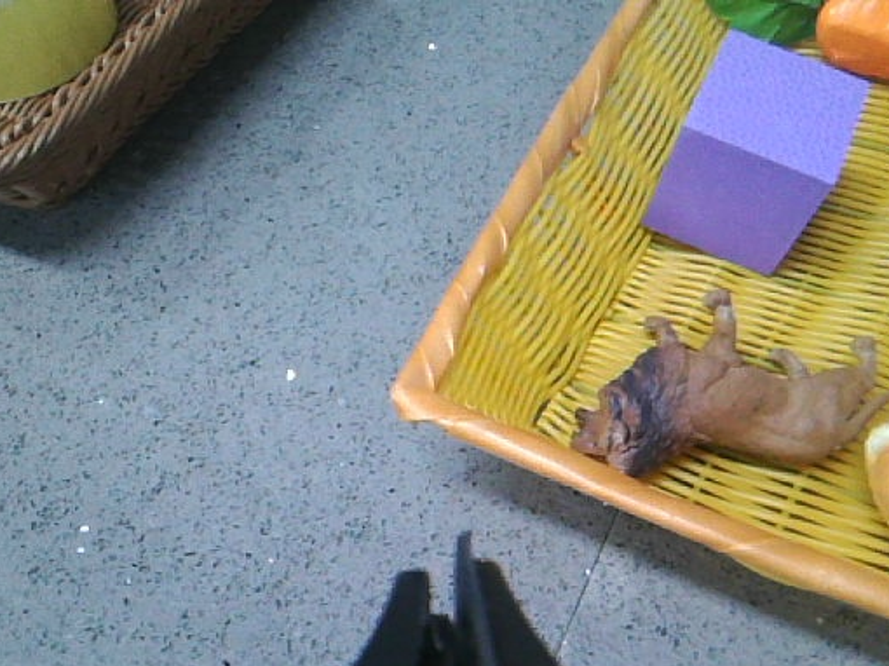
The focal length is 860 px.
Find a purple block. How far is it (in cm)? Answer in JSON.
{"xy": [759, 156], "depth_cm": 31.9}
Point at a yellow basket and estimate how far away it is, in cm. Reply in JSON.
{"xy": [553, 292], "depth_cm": 33.2}
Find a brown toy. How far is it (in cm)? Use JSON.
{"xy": [680, 396], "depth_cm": 29.8}
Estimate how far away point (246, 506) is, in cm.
33.2
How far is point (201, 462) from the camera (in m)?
0.344
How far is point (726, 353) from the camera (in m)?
0.308
